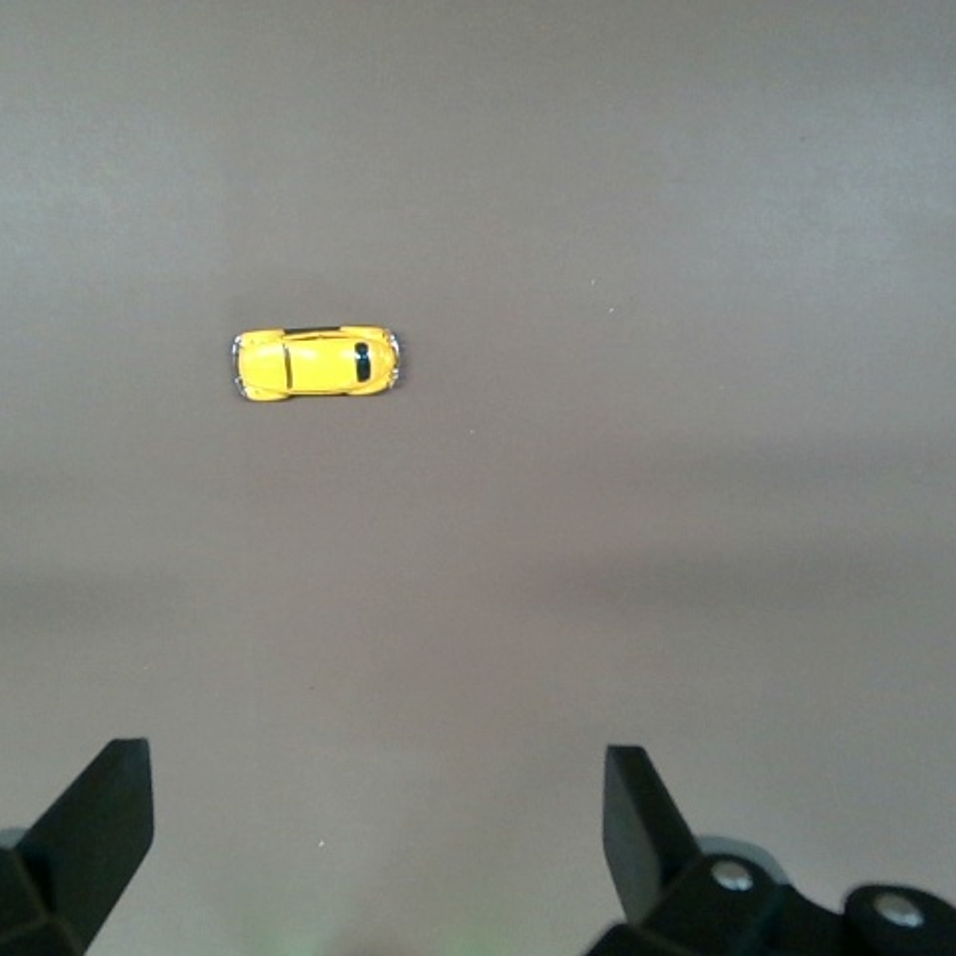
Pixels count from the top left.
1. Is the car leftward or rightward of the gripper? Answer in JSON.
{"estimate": "left"}
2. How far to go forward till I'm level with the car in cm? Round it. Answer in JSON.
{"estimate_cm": 36}
